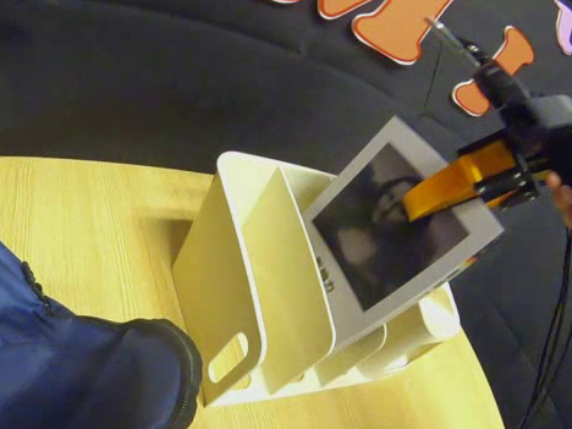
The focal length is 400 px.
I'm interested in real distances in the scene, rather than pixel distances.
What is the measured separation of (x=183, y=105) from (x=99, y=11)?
0.678 feet

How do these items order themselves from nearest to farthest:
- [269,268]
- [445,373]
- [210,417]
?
[210,417], [269,268], [445,373]

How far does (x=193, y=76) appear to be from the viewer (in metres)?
0.511

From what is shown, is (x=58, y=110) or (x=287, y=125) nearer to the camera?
(x=58, y=110)

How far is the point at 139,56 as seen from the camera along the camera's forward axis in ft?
1.487

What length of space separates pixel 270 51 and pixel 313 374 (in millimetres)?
485

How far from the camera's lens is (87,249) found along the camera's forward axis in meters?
0.451

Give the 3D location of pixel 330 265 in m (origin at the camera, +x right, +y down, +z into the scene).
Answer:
(0.050, 0.061, 0.433)

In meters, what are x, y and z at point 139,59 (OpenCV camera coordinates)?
(-0.162, -0.239, 0.456)

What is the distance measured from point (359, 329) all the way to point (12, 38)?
533 mm

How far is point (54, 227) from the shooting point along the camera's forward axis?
0.451 metres

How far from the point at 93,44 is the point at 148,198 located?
0.286m

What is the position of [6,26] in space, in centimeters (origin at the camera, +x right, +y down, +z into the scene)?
(-27.8, -28.2, 33.3)

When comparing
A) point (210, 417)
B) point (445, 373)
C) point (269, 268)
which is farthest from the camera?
point (445, 373)

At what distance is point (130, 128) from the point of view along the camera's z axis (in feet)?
1.809

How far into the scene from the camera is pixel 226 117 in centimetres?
59.7

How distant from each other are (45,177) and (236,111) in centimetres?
31.7

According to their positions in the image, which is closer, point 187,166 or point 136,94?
point 136,94

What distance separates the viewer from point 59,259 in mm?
416

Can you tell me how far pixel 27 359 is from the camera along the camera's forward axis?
213mm

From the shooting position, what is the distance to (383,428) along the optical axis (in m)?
0.474

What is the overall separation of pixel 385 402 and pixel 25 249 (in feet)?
1.827

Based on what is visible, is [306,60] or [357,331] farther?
[306,60]
